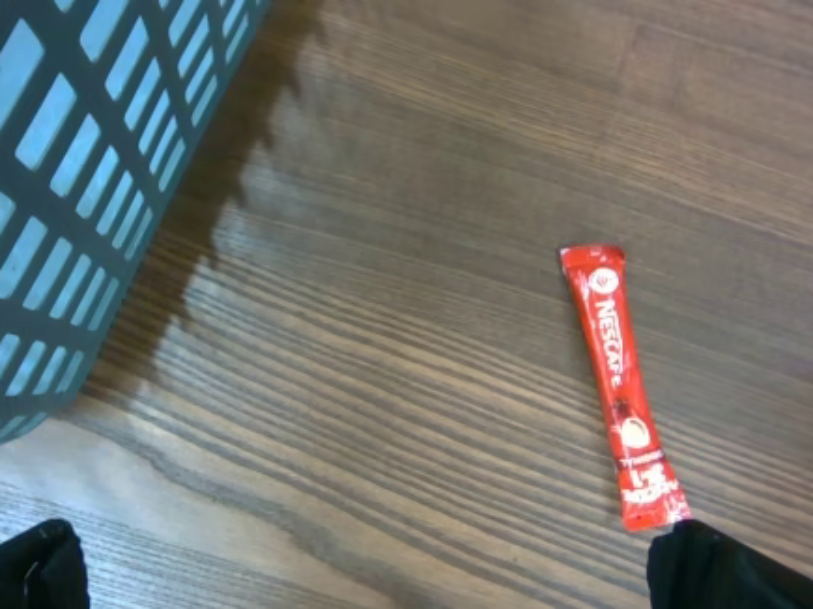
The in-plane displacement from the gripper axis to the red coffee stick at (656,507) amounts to 14.6 centimetres right and 14.6 centimetres down.
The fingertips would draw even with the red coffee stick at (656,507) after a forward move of 17.4 centimetres.
